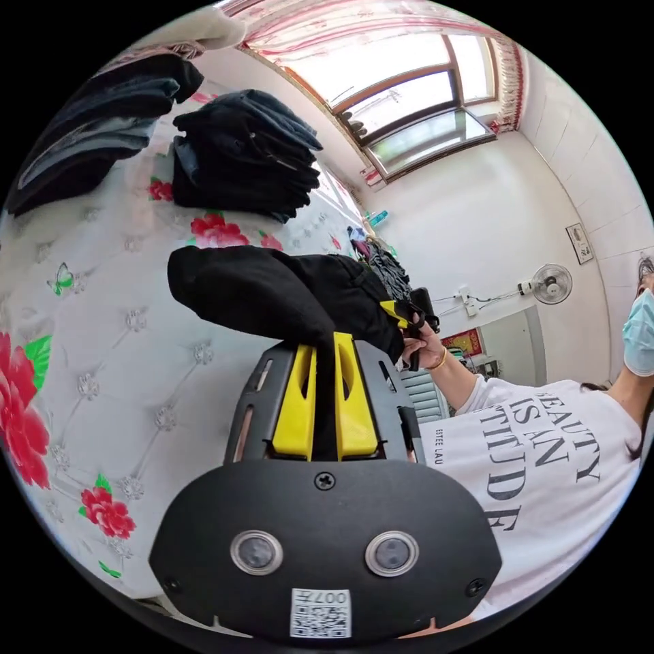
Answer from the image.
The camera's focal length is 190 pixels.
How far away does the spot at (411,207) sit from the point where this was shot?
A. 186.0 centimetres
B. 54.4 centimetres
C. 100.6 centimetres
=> A
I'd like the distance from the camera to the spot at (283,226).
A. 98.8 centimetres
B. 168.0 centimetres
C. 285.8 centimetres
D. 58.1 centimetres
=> D
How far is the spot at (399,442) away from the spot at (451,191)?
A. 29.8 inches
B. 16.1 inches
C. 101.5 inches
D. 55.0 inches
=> C
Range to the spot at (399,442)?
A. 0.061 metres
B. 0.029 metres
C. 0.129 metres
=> A
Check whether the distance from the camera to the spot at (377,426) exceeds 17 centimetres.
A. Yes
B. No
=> B
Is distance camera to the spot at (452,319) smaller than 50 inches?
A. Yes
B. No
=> B
